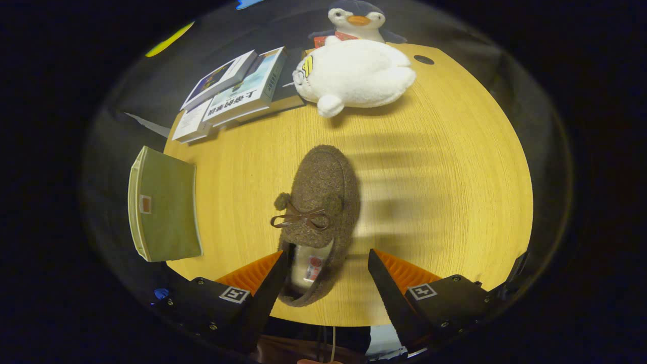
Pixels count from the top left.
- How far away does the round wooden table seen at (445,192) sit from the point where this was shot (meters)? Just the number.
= 0.194
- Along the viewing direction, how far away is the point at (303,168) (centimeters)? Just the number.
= 20.1
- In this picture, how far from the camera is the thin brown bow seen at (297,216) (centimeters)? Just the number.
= 17.4
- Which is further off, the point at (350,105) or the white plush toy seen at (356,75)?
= point at (350,105)
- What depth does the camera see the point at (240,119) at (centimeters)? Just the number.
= 30.5
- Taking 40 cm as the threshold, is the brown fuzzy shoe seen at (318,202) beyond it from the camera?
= No
